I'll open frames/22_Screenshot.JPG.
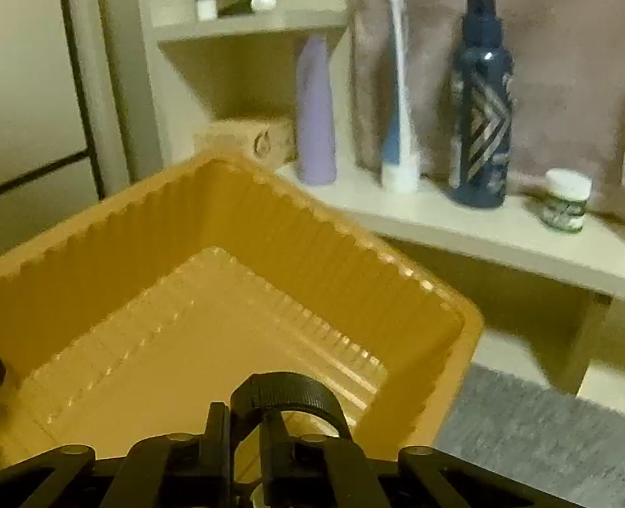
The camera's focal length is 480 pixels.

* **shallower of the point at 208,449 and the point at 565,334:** The point at 208,449
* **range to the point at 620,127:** 27 cm
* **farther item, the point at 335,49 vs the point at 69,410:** The point at 335,49
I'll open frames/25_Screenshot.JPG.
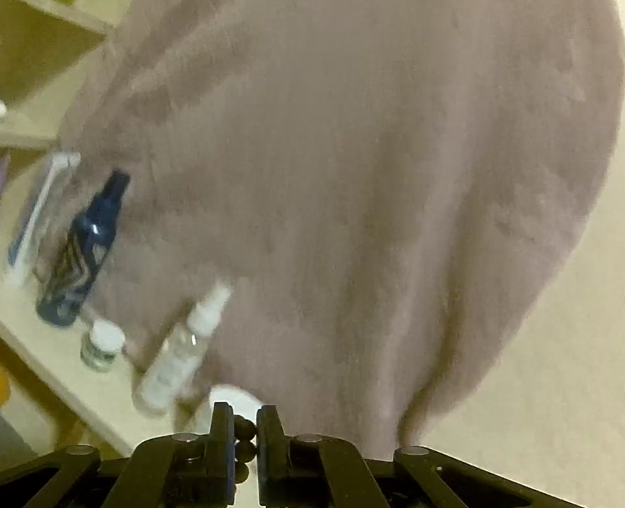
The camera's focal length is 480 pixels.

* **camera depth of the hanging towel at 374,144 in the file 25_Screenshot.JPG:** 37 cm
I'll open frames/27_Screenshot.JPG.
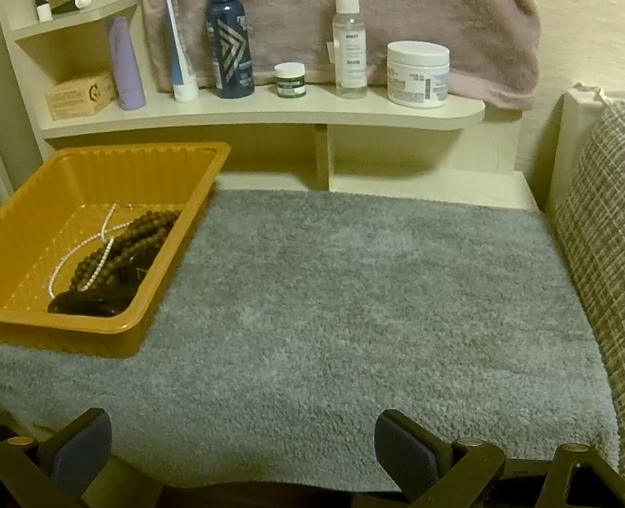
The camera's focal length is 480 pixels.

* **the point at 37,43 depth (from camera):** 48 cm
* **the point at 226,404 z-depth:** 32 cm
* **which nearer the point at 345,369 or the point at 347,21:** The point at 345,369
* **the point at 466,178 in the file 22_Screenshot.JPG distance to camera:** 31 cm
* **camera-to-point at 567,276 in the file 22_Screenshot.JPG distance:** 25 cm
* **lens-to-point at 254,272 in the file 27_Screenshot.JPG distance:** 42 cm
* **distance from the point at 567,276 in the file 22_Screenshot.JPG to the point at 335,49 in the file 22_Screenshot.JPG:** 24 cm
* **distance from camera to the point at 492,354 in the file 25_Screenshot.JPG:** 37 cm
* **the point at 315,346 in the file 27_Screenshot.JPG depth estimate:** 35 cm
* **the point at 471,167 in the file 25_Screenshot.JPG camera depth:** 36 cm
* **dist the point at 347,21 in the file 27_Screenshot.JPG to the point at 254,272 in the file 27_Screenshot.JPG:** 26 cm
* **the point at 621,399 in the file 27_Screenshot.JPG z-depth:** 29 cm
